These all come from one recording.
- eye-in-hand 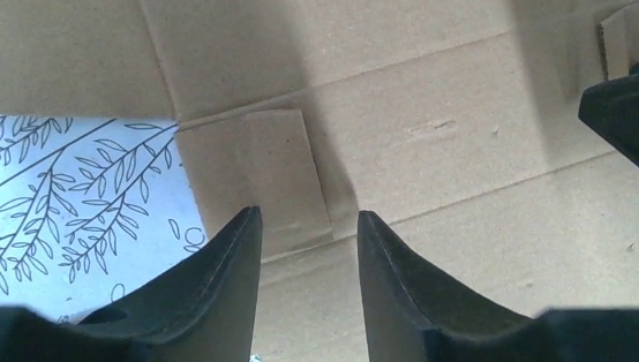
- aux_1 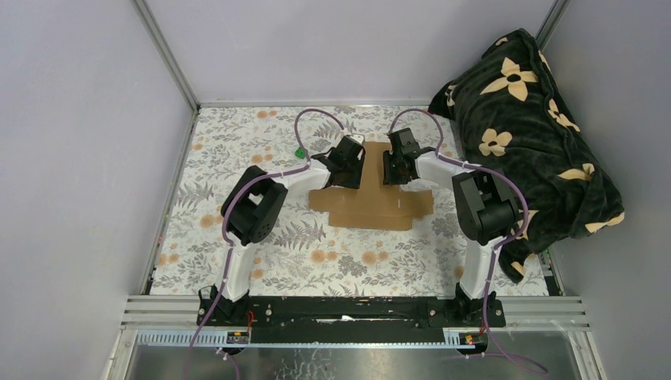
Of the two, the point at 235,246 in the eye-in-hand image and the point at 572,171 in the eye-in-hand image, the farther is the point at 572,171 in the eye-in-hand image.
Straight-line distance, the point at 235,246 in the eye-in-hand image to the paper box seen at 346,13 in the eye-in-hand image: 7.7 cm.
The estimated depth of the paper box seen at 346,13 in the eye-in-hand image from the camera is 14.5 cm.
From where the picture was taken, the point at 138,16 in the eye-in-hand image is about 13.6 cm away.
